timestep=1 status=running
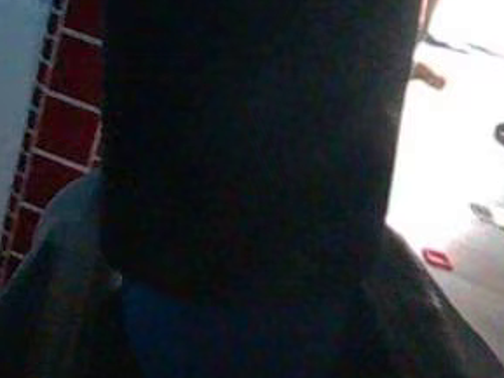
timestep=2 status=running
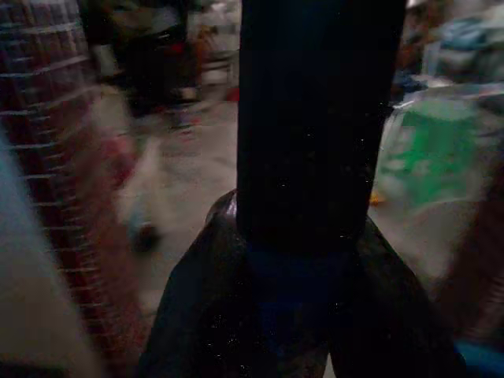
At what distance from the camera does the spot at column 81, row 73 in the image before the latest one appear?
Its depth is about 47.2cm.
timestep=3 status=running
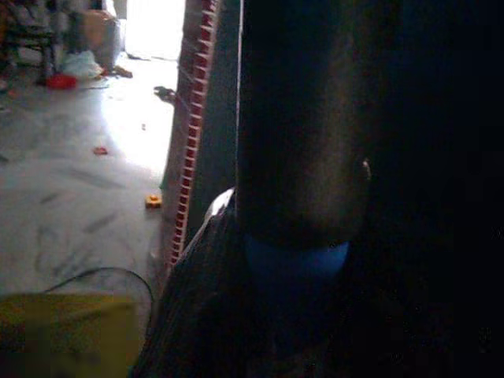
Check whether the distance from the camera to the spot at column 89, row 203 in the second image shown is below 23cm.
no
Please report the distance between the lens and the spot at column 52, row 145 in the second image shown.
Close to 44.7cm.
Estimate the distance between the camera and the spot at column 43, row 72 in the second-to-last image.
It's 41.9cm away.
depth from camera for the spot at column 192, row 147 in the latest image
Somewhere near 50.3cm.
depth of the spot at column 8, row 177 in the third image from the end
Depth: 53.4cm.
